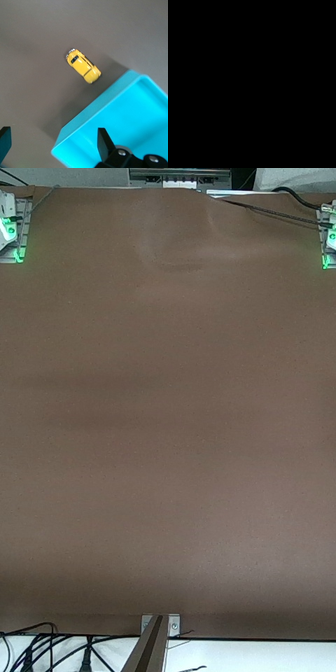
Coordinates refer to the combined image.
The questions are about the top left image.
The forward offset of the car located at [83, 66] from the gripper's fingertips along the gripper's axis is 24.4 cm.
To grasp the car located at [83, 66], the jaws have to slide right.
